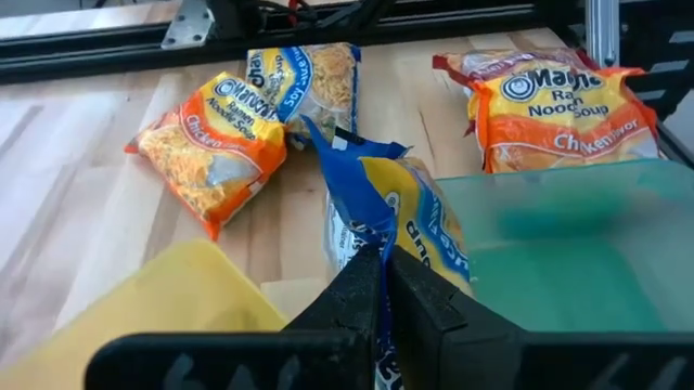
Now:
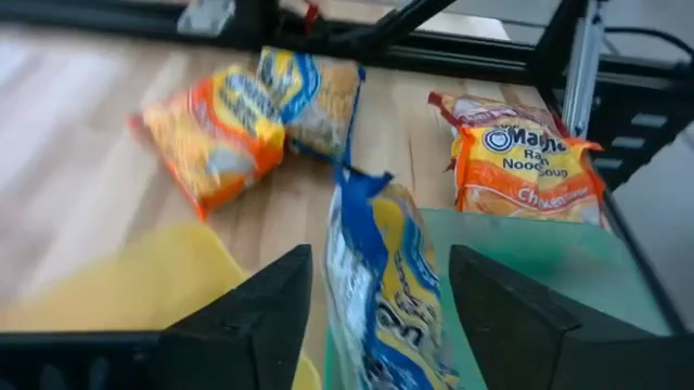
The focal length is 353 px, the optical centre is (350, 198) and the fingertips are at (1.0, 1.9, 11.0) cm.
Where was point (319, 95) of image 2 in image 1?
[314, 84]
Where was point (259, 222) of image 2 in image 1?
[275, 230]
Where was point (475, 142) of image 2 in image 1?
[493, 96]
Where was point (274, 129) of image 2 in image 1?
[272, 127]
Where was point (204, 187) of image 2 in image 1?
[209, 202]
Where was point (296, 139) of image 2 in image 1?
[297, 133]
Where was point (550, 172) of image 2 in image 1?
[587, 111]
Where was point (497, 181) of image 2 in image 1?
[526, 133]
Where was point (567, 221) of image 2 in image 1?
[619, 161]
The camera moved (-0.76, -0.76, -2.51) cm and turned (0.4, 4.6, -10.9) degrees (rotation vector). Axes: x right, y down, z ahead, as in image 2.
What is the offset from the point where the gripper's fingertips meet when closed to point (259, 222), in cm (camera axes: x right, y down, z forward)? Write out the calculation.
Match in image 1: (275, 230)
Lens distortion: small
Without the rotation = (275, 230) rotated by (-0.4, -4.6, 10.9) degrees = (240, 215)
Shift in x = 240 − 259 = -19 px
Pixels from centre = 240 − 350 = -110 px
Depth = (focal length × move right − pixels from centre × move ahead) / shift = (353 × (-0.76) − (-110) × (-2.51)) / (-19) = (-268.28 − 276.1) / (-19) = -544.38 / (-19) = 28.7 cm
Right of the camera = (x − centre x) × depth / focal length = (259 − 350) × 28.7 / 353 = -7.4 cm
Down from the camera = (y − centre y) × depth / focal length = (222 − 198) × 28.7 / 353 = 2.0 cm
From the fingertips = (right, down, depth) − fingertips = (-7.4, 2.0, 28.7) − (1.0, 1.9, 11.0) = (-8.4, 0.1, 17.7) cm
Between the fingers? no
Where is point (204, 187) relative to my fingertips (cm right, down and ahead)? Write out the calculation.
Match in image 1: (209, 202)
Lens distortion: small
Without the rotation = (209, 202) rotated by (-0.4, -4.6, 10.9) degrees = (177, 174)
Shift in x = 177 − 204 = -27 px
Pixels from centre = 177 − 350 = -173 px
Depth = (focal length × move right − pixels from centre × move ahead) / shift = (353 × (-0.76) − (-173) × (-2.51)) / (-27) = (-268.28 − 434.23) / (-27) = -702.51 / (-27) = 26.0 cm
Right of the camera = (x − centre x) × depth / focal length = (204 − 350) × 26.0 / 353 = -10.8 cm
Down from the camera = (y − centre y) × depth / focal length = (187 − 198) × 26.0 / 353 = -0.8 cm
From the fingertips = (right, down, depth) − fingertips = (-10.8, -0.8, 26.0) − (1.0, 1.9, 11.0) = (-11.8, -2.7, 15.0) cm
Between the fingers? no
